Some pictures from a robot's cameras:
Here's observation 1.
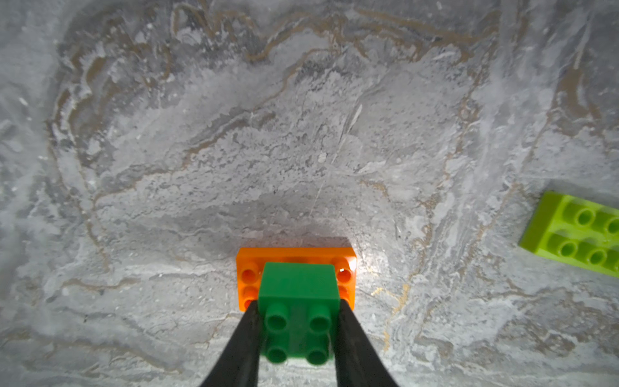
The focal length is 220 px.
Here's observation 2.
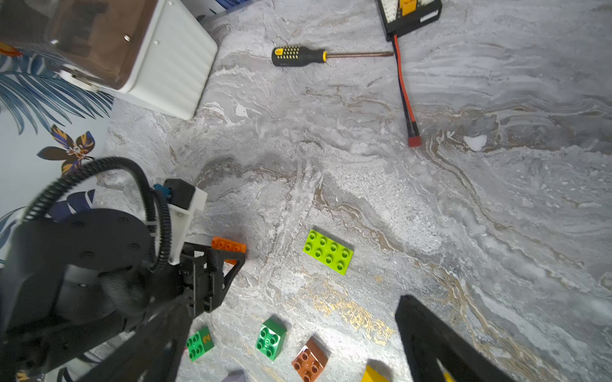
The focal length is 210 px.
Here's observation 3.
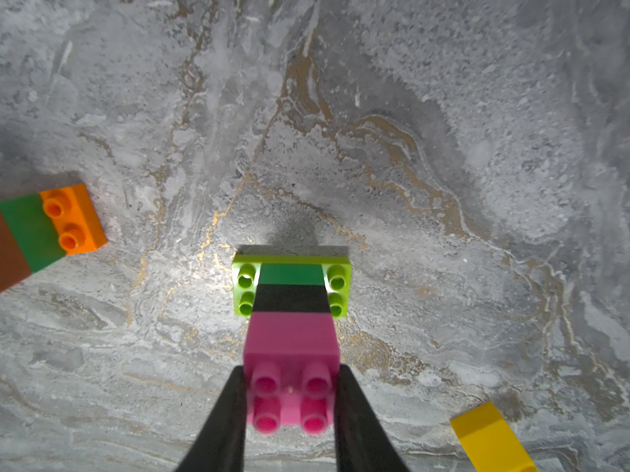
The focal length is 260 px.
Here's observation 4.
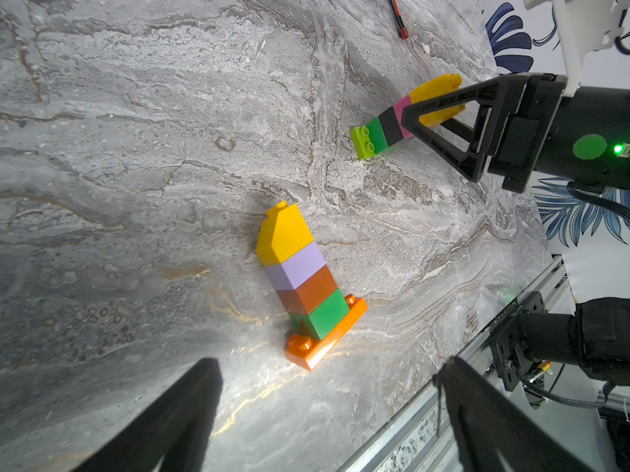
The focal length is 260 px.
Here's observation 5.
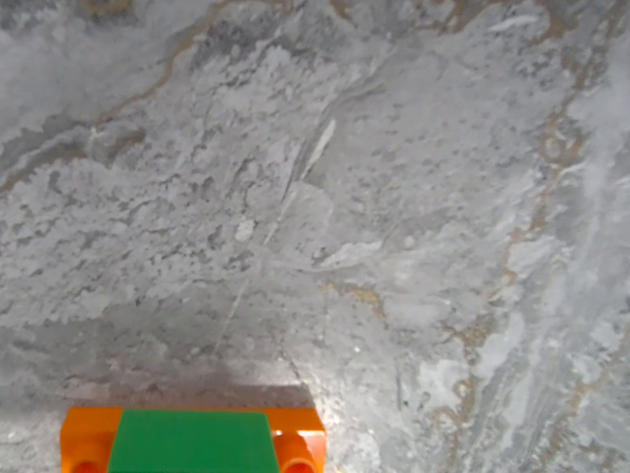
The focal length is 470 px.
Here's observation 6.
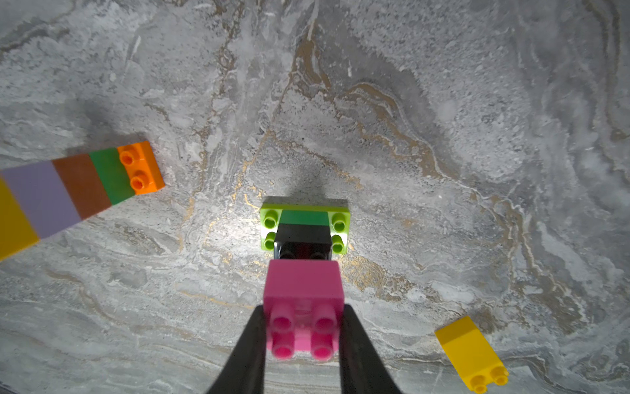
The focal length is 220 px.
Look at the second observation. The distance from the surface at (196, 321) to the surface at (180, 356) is 13.0 in.
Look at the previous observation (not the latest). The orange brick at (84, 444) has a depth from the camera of 3.7 in.
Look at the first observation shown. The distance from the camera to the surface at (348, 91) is 4.2 in.
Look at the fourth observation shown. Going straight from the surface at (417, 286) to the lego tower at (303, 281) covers 6.4 in.
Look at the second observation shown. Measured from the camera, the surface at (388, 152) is 11.5 in away.
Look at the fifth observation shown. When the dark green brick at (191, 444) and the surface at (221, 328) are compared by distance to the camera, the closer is the dark green brick at (191, 444).
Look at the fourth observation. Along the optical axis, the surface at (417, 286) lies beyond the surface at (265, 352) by 3.7 in.
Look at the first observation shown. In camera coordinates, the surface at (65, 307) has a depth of 5.1 in.
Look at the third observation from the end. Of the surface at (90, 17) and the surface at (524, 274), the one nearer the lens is the surface at (90, 17).
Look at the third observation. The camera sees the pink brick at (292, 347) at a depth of 3.3 in.
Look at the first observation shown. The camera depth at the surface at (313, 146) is 4.4 in.
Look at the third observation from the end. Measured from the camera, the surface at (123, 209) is 6.4 in away.
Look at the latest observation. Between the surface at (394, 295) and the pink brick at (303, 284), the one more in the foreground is the pink brick at (303, 284).
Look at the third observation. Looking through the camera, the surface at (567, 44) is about 4.9 in away.
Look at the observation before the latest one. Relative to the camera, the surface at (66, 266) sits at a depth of 3.9 in.
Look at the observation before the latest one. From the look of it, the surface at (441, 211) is 4.8 in from the camera.
